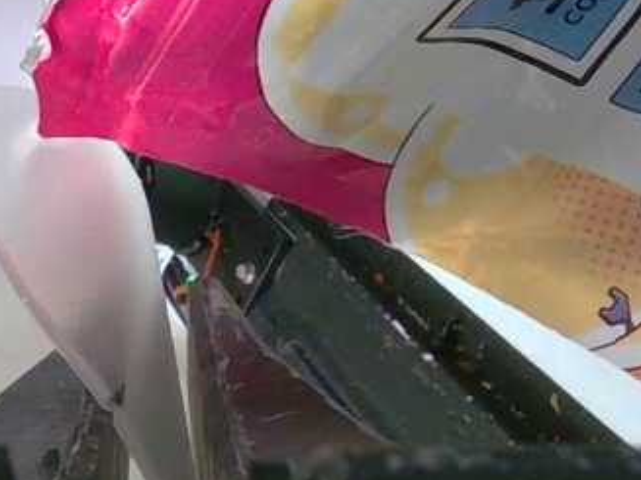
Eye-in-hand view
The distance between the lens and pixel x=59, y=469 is 0.066 meters.
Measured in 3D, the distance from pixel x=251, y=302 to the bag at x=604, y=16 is 0.442 meters.
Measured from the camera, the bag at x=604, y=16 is 0.138 meters away.
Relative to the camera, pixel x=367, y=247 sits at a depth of 0.510 meters.
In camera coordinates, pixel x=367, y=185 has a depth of 0.157 meters.
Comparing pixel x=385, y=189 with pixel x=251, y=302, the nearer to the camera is pixel x=385, y=189.
